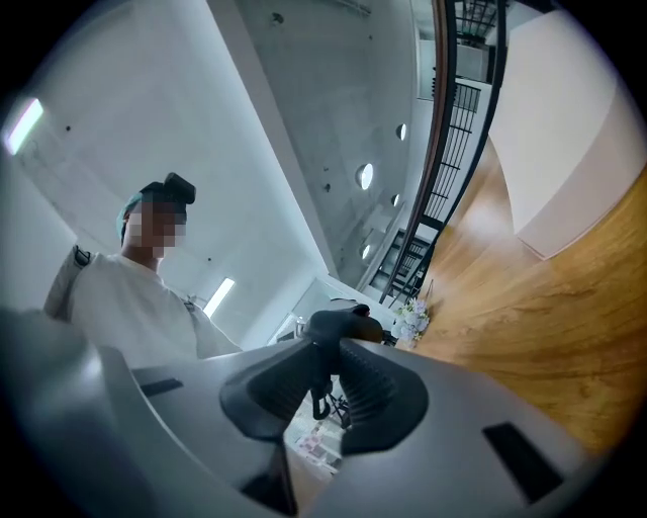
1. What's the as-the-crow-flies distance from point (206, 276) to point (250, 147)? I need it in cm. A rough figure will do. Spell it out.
two hundred twenty-six centimetres
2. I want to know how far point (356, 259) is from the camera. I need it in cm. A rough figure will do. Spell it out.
five hundred sixty-nine centimetres
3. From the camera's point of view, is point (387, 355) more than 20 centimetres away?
no
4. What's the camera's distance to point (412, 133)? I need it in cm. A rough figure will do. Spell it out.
three hundred seventy-three centimetres
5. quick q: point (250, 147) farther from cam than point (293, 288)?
no
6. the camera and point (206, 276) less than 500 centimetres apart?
yes
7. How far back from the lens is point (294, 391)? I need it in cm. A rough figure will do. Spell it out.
eight centimetres
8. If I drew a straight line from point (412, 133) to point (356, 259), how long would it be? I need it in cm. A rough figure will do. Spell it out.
four hundred ninety-two centimetres
